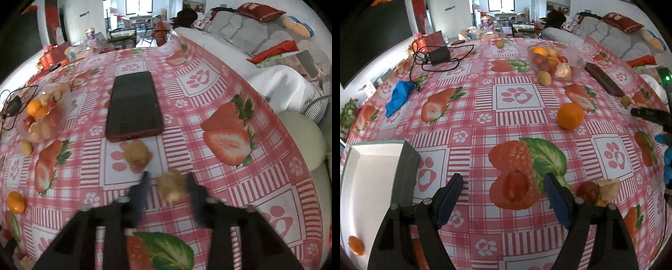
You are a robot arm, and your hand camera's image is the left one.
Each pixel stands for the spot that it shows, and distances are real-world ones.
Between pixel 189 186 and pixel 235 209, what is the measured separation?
41 mm

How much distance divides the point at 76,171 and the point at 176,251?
0.137m

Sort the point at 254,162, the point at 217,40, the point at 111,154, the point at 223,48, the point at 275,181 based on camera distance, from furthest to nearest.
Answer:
the point at 217,40, the point at 223,48, the point at 111,154, the point at 254,162, the point at 275,181

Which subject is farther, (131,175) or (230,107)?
(230,107)

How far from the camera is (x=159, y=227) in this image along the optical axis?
95 mm

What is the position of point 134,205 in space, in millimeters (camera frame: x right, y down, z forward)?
(-20, 44, 72)

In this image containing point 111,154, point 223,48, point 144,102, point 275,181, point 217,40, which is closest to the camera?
point 275,181

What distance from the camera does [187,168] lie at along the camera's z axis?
0.132m

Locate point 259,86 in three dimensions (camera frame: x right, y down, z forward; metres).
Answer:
(0.417, -0.226, 0.440)

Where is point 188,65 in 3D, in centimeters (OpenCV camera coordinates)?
(4.9, -15.2, 25.0)

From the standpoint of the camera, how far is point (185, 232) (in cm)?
9.2

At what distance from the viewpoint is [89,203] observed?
0.104m

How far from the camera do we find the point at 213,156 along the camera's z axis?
0.452 ft

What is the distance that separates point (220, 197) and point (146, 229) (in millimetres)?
78

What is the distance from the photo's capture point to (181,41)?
0.951 ft

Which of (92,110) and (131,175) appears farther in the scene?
(92,110)

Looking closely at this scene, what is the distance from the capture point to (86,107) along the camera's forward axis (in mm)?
191

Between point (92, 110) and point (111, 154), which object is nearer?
point (111, 154)

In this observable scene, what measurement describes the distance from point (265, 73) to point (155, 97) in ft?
1.847

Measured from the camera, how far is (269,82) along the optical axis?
397mm

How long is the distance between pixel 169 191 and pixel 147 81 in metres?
0.185

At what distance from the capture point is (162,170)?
0.131 m

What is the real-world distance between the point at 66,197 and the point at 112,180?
6.5 centimetres
